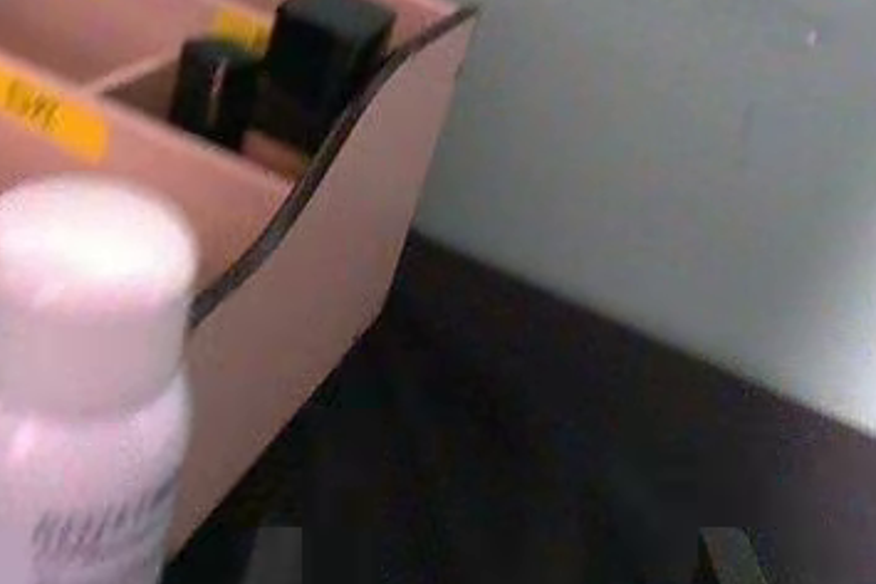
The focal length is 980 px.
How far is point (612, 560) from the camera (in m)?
0.333
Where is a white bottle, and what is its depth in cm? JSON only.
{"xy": [60, 412], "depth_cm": 15.5}
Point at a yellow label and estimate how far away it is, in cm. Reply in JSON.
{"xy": [6, 90], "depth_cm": 28.5}
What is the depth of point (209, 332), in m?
0.232
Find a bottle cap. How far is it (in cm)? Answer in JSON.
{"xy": [82, 261], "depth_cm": 14.9}
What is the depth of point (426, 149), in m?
0.369
